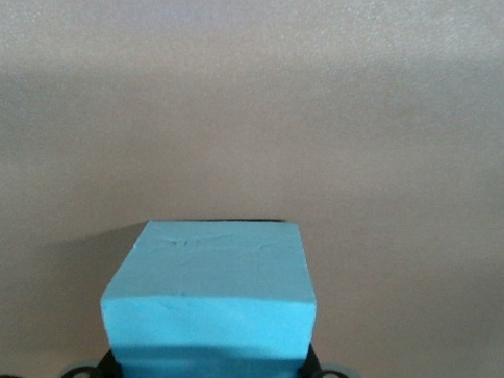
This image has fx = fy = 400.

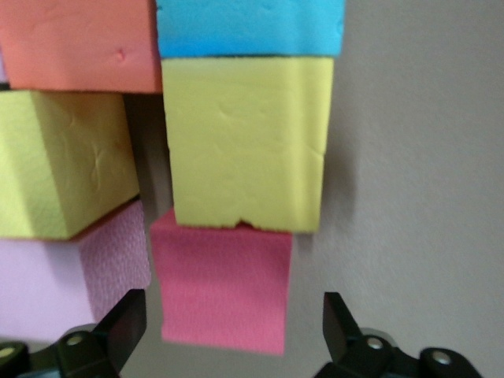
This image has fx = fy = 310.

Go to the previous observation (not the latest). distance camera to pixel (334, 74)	15.4cm.
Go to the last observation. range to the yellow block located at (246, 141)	10.8cm.
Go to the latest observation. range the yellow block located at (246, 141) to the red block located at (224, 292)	6.4cm.
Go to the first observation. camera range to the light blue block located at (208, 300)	11.1cm.
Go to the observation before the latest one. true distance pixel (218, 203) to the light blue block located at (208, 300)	5.9cm.
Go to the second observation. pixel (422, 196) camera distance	16.4cm.
